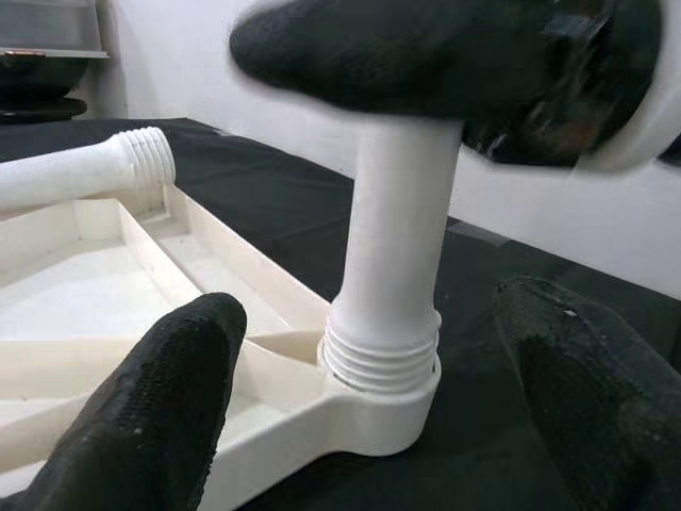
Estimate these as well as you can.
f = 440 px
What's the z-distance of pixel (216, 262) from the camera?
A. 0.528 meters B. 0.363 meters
B. 0.363 meters
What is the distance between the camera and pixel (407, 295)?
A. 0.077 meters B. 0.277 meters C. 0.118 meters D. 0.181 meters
D. 0.181 meters
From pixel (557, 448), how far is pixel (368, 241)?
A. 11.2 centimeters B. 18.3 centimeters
A. 11.2 centimeters
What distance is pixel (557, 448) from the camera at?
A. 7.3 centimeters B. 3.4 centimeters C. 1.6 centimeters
A. 7.3 centimeters
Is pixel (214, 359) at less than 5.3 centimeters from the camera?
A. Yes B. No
B. No
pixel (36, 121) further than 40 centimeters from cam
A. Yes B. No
A. Yes
